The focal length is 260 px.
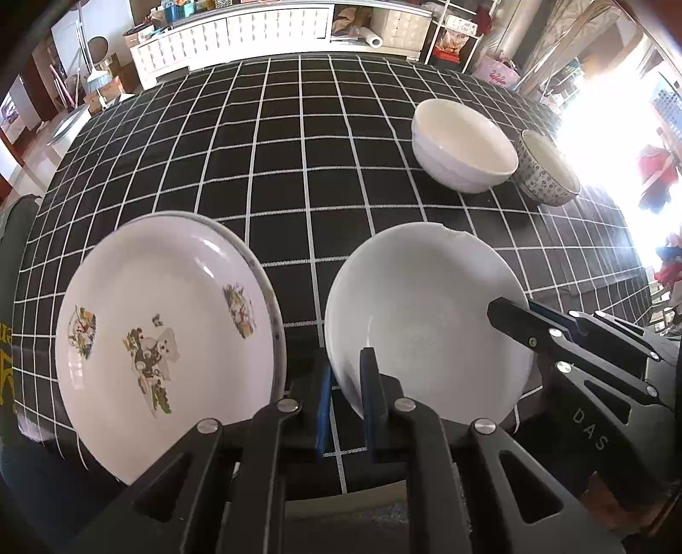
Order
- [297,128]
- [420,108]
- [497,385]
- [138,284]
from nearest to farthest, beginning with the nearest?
[497,385]
[138,284]
[420,108]
[297,128]

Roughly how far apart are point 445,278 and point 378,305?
0.145ft

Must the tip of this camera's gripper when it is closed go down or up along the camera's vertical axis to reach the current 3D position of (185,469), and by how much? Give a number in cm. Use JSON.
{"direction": "down", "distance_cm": 1.7}

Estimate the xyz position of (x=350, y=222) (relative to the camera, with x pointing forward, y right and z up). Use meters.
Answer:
(0.208, 0.004, 0.051)

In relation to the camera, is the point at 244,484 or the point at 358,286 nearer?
the point at 244,484

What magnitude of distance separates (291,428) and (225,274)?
0.344 ft

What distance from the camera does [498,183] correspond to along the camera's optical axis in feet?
0.632

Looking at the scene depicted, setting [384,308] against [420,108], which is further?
[420,108]

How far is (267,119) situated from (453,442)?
1.053 feet

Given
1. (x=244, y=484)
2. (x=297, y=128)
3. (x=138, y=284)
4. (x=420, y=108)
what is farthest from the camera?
(x=297, y=128)

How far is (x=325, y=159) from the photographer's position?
230 millimetres

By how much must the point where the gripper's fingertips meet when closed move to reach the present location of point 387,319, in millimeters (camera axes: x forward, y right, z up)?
(15, 24, 16)

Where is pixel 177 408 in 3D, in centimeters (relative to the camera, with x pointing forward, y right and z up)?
(12.6, -10.5, -7.7)

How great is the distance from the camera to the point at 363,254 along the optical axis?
12.3cm

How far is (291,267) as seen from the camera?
19.0 centimetres

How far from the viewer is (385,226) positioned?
212 mm

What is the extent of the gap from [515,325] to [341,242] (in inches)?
5.44

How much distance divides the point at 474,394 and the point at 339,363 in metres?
0.084

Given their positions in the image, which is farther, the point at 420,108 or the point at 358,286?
the point at 420,108

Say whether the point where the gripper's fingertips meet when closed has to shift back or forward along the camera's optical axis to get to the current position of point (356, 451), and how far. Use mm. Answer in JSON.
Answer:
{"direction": "forward", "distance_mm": 20}

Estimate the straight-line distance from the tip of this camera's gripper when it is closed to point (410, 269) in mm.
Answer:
58

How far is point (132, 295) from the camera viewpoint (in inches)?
5.50

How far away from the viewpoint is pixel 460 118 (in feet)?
0.712

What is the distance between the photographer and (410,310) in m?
0.149

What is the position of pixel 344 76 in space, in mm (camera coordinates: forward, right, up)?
(295, -2, 308)

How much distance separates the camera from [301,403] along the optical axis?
0.262 ft

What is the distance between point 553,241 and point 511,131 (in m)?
0.214
